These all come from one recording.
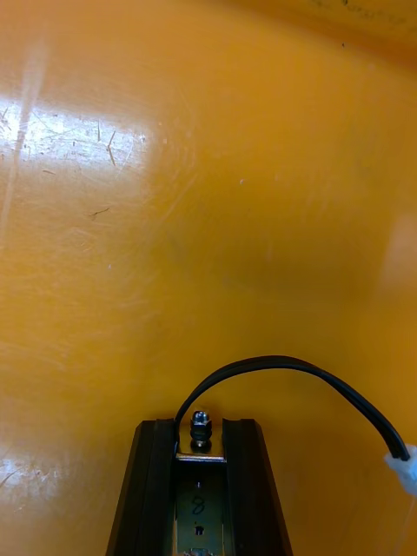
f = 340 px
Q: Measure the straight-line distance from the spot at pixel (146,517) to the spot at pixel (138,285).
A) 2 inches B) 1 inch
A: A
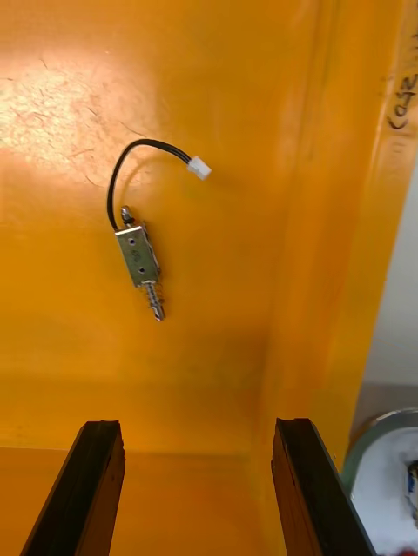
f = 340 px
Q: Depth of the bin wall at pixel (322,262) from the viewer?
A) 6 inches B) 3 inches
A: A
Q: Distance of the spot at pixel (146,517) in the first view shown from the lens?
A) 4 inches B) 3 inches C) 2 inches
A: B
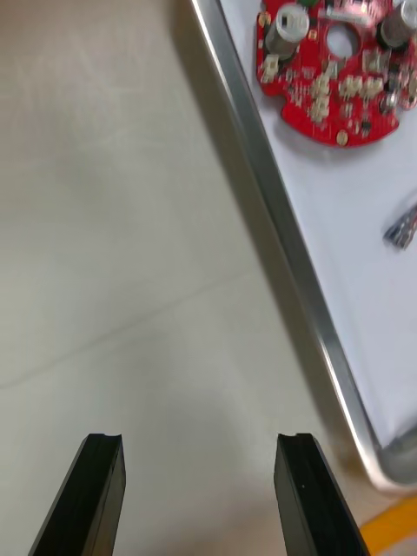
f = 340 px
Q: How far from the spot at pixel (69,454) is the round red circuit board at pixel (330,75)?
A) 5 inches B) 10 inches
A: B
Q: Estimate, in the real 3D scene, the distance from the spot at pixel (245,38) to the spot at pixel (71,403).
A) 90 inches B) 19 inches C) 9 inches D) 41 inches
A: C
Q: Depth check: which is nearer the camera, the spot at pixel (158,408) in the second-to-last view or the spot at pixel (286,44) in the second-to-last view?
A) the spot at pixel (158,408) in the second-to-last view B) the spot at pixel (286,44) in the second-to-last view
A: B
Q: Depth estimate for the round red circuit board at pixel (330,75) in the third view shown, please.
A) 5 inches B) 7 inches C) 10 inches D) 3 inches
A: B
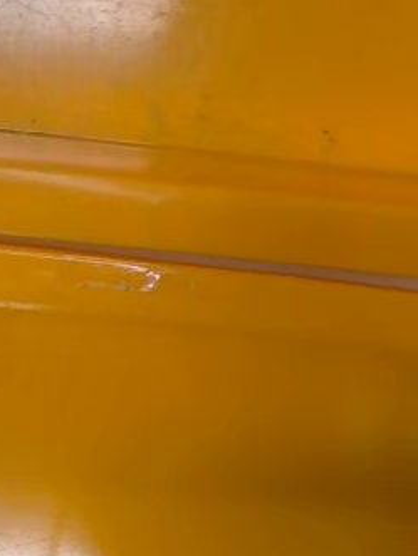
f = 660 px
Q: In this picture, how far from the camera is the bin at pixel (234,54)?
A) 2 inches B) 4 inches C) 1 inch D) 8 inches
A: D
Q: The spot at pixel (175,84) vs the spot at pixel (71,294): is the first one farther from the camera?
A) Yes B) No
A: A
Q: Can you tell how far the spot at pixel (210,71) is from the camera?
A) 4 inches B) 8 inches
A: B
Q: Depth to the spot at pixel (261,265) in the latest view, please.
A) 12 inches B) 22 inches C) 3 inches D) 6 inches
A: D
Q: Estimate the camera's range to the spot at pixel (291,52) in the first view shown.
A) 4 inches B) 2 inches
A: A
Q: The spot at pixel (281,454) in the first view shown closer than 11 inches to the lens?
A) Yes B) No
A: A
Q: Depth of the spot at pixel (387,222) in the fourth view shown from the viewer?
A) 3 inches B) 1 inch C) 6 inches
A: C
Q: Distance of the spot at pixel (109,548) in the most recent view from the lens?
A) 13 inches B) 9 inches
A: B
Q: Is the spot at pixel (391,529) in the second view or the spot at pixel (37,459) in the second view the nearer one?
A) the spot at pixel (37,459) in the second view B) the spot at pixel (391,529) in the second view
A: A
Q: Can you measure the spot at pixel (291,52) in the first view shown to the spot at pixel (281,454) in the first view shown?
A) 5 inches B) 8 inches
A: A
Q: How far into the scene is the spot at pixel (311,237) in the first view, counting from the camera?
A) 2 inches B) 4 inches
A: B
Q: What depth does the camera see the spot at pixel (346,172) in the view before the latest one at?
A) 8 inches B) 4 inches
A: A
